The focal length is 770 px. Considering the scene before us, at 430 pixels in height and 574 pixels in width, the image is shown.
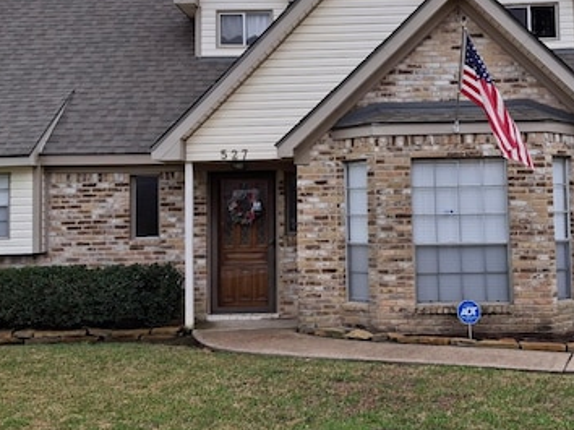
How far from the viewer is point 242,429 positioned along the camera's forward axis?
6496 mm

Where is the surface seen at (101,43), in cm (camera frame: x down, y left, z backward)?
(-329, 352, -1489)

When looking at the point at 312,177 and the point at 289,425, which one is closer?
the point at 289,425

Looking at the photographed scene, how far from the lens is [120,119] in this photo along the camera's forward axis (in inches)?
519

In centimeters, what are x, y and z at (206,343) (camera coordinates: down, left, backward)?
(169, 105, -1054)

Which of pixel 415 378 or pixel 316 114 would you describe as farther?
pixel 316 114

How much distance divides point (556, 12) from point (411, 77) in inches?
173

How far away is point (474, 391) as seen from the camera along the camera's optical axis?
727 cm

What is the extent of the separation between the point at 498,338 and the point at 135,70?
8.22 meters

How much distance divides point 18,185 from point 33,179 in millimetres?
257

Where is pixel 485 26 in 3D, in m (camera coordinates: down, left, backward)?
(-2.61, -2.75, -10.28)

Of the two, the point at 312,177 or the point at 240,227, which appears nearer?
the point at 312,177

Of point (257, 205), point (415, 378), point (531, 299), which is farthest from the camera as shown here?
point (257, 205)

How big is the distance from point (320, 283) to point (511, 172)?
9.88 ft

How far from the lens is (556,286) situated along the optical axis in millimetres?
9885

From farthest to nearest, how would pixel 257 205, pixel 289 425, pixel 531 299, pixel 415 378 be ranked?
pixel 257 205 > pixel 531 299 > pixel 415 378 > pixel 289 425

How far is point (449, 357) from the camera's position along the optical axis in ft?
28.7

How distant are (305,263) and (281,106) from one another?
2.52 meters

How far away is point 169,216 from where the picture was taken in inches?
505

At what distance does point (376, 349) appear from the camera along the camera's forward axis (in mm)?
9350

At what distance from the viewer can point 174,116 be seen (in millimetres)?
13151

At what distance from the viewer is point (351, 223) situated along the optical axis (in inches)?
418

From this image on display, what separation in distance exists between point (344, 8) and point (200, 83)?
10.5 feet
